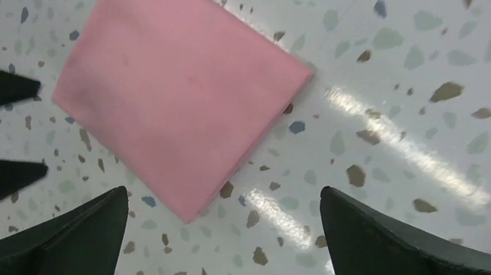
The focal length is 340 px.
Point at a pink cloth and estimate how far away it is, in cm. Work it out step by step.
Position in the image: (175, 85)
Opposite edges: (113, 151), (222, 9)
Apparent size = sqrt((222 - 113)^2 + (151 - 9)^2) = 179 px
Real size ≈ 20.2 cm
Depth = focal length * real size / apparent size = 340 * 20.2 / 179 = 38.4 cm
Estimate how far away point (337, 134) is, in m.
0.313
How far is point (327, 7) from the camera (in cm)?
30.7
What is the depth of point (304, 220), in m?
0.330
